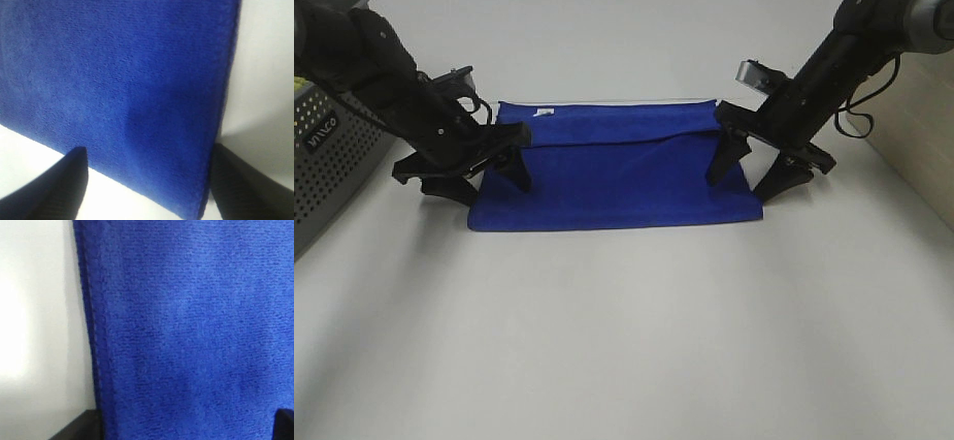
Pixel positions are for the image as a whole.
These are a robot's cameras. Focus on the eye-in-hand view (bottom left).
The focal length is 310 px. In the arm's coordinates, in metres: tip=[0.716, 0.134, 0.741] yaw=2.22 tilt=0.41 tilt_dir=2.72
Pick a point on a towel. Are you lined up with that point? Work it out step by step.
Towel: pixel (226, 338)
Spot straight below the gripper: (177, 421)
Error right in the image ≈ 0.023 m
Error up in the image ≈ 0.034 m
Image right, in the arm's axes = (cos(yaw), sin(yaw)) = (cos(2.22), sin(2.22)) = (-0.605, 0.797)
Image up, in the arm's axes = (-sin(yaw), cos(yaw)) = (-0.797, -0.605)
Move = error right × image right + error up × image up = 0.023 × (-0.605, 0.797) + 0.034 × (-0.797, -0.605) = (-0.041, -0.002) m
New position = tip + move = (0.716, 0.134) + (-0.041, -0.002) = (0.675, 0.132) m
Distance to move = √((-0.041)² + (-0.002)²) = 0.041 m
Lined up (within 0.02 m)? 0.041 ≥ 0.02, so no
